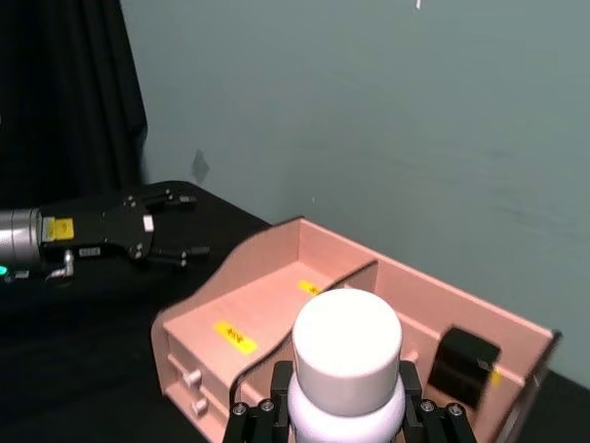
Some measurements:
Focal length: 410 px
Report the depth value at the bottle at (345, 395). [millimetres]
117 mm

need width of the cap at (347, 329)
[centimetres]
3.1 cm

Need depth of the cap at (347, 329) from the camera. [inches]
4.9 in

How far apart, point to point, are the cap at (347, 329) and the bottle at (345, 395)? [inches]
0.8 in

